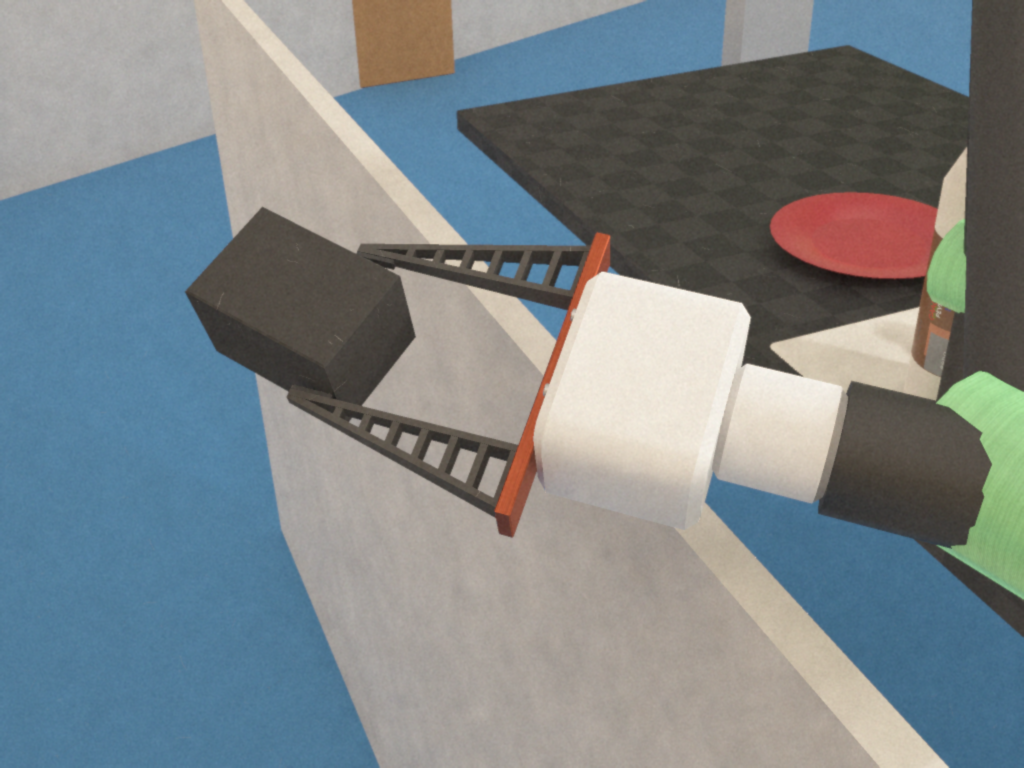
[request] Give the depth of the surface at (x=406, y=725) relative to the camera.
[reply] Maybe 118.0 centimetres.
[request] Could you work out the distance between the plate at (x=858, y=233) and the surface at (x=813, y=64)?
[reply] Close to 56.8 centimetres.
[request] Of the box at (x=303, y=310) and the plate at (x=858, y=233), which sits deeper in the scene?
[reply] the plate
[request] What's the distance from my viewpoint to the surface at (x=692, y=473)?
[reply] Depth: 40.1 centimetres.
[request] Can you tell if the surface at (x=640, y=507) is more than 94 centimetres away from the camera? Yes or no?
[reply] No
